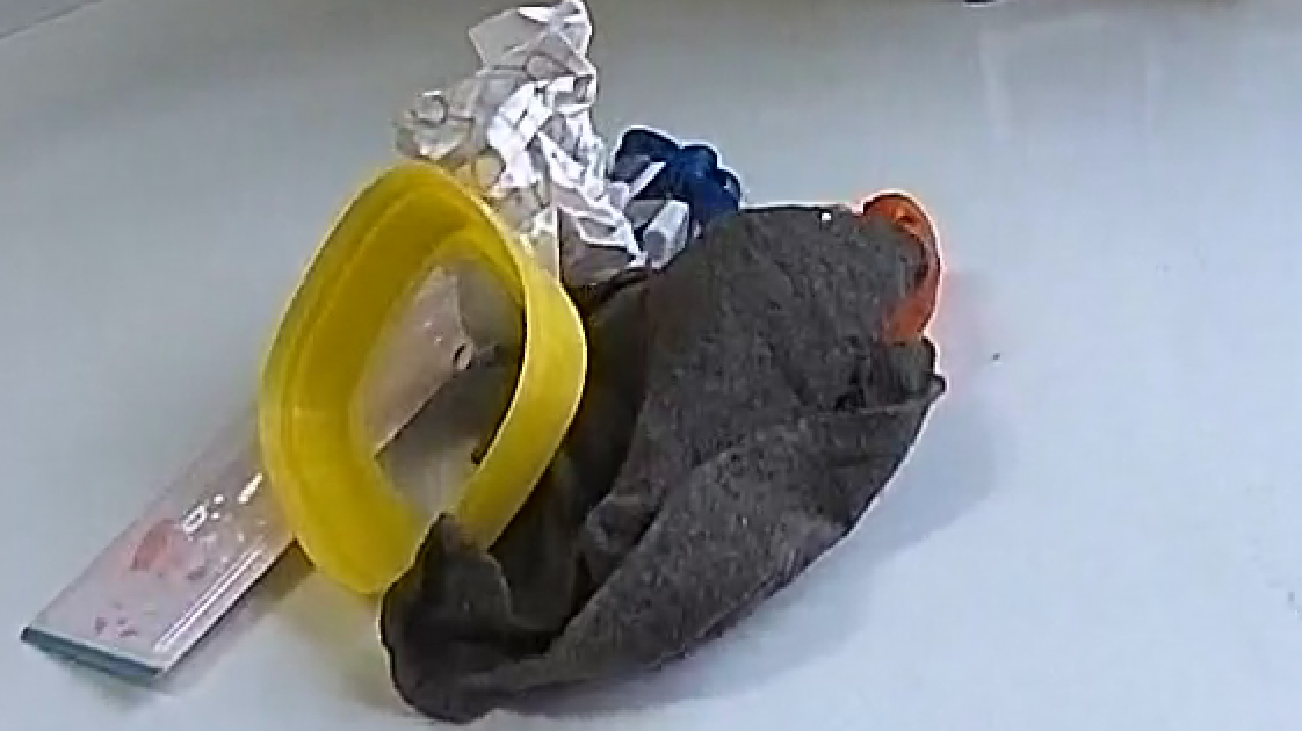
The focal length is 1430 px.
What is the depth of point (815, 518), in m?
0.23
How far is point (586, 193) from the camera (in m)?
0.27
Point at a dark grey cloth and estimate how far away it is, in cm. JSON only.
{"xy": [748, 416], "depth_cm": 23.6}
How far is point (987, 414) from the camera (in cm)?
28.1
